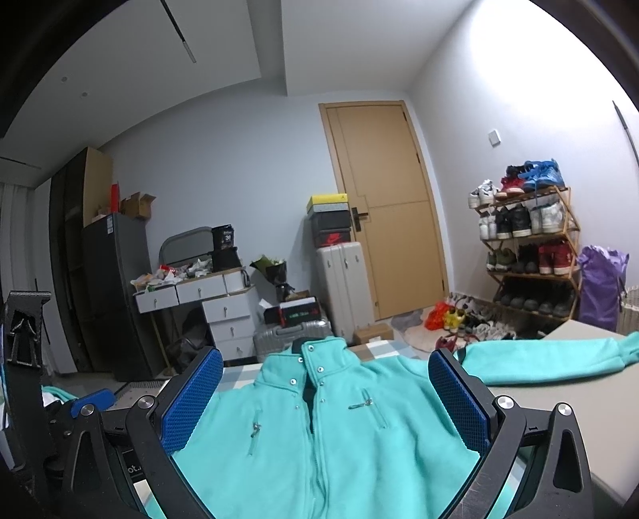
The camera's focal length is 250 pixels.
the spot at pixel (436, 449) vs the spot at pixel (364, 225), which is further away
Answer: Probably the spot at pixel (364, 225).
When you look at this picture and think about how far things are from the camera, which would you say is nearer, the spot at pixel (334, 481) or the spot at pixel (227, 191)?
Answer: Closer: the spot at pixel (334, 481)
From this vantage point, how far off is the spot at pixel (310, 248)?
Answer: Depth: 2.0 meters.
